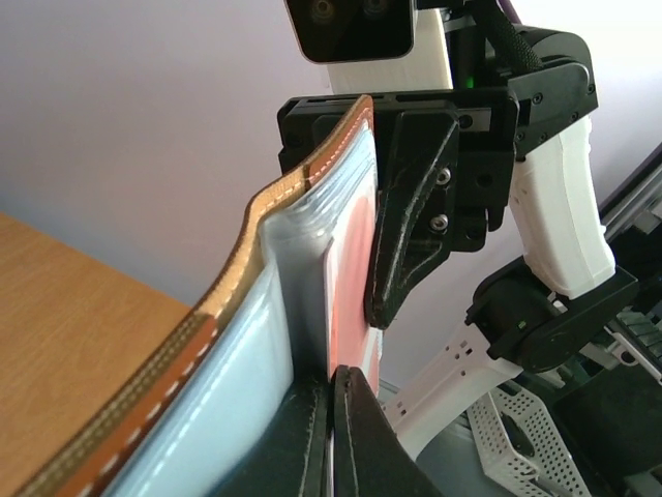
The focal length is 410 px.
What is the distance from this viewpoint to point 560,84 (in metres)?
0.222

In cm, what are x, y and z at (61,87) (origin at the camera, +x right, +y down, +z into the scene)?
(-40.1, -23.8, 60.3)

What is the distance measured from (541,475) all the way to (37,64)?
1081 millimetres

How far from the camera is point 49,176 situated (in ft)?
2.167

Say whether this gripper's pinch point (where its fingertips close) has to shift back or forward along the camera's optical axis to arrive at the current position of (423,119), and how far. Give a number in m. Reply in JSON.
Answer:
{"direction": "forward", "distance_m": 0.051}

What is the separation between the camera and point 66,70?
593mm

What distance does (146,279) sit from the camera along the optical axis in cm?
73.8

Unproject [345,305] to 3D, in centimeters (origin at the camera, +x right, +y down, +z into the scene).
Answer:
(0.5, 1.5, 10.0)

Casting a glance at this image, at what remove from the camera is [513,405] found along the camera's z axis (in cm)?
100.9

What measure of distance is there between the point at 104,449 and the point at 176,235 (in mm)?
702

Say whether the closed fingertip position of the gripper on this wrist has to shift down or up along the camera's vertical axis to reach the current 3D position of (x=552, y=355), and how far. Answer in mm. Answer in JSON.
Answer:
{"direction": "down", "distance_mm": 69}

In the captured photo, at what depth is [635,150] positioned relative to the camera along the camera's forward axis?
0.644 m

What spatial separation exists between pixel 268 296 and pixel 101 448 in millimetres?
36

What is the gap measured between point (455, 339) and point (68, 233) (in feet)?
2.156

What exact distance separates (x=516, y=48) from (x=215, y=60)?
483 mm

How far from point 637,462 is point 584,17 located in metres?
1.814

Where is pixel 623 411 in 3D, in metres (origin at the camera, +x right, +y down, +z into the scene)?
(1.280, 0.718, 1.737)

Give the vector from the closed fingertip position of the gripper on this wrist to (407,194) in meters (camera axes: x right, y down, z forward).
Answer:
(0.024, -0.050, 0.033)

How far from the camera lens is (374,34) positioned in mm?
142

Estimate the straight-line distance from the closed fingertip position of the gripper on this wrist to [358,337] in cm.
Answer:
2.3

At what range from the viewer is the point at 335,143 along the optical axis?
99 millimetres

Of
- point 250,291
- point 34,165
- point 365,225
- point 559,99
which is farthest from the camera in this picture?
point 34,165

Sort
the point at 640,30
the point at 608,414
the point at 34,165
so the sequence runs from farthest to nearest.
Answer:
the point at 608,414 → the point at 34,165 → the point at 640,30

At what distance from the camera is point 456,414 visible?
1.448 ft

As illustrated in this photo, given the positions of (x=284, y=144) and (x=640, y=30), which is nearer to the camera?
(x=284, y=144)

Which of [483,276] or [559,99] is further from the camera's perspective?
[483,276]

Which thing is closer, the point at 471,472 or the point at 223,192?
the point at 223,192
